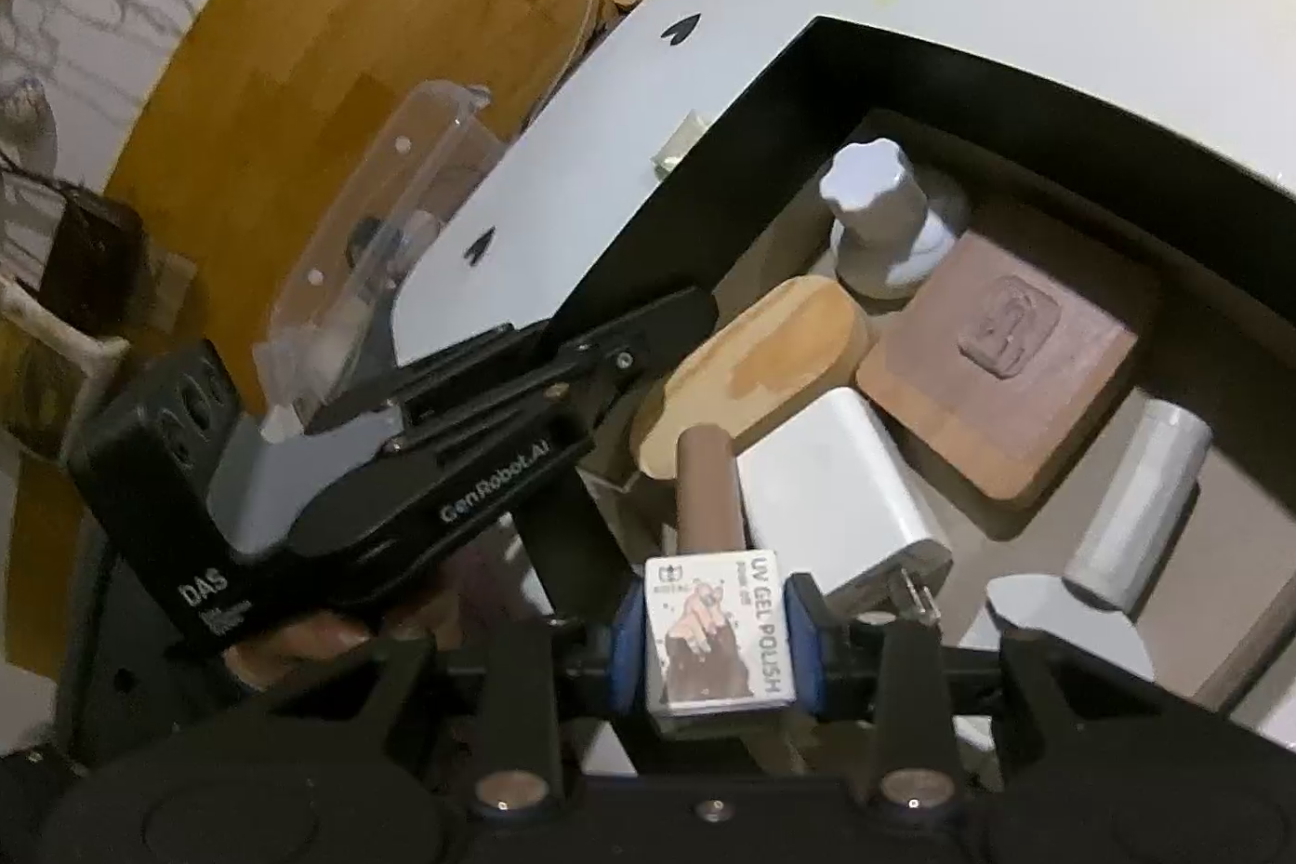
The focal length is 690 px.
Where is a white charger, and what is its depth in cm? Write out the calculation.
Location: (846, 489)
Edge pixels: (784, 424), (885, 599)
Span in the image = √((885 − 784)² + (599 − 424)²) = 202 px
Real span ≈ 5.4 cm
Distance from the camera = focal length × real span ÷ span in the image = 690 × 5.4 ÷ 202 = 18.4 cm
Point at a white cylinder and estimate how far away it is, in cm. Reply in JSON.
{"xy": [1138, 510], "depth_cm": 12.6}
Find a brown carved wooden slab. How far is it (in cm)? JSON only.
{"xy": [1003, 369], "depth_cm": 16.7}
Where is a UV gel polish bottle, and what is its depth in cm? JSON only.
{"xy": [711, 639], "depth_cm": 11.8}
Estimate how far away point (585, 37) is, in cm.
94.5
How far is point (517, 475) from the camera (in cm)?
19.1
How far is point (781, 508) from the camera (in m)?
0.180
